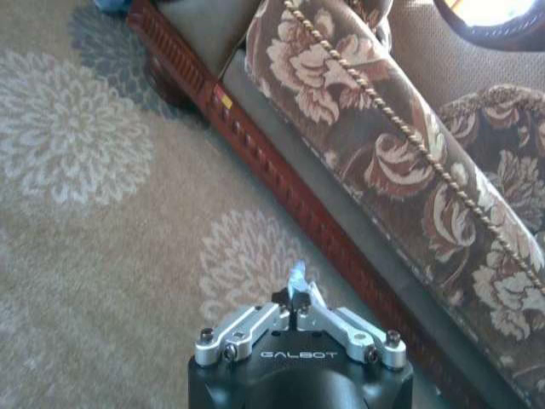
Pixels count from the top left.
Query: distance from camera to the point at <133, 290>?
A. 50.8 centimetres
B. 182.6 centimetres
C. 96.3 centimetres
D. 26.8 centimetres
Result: A.
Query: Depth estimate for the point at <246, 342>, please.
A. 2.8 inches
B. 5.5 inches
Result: B.
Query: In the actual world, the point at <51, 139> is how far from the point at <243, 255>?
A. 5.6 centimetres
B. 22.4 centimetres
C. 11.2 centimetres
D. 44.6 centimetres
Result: D.
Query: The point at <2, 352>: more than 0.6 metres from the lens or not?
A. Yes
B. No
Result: B.
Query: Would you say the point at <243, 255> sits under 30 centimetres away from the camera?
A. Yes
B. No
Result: B.
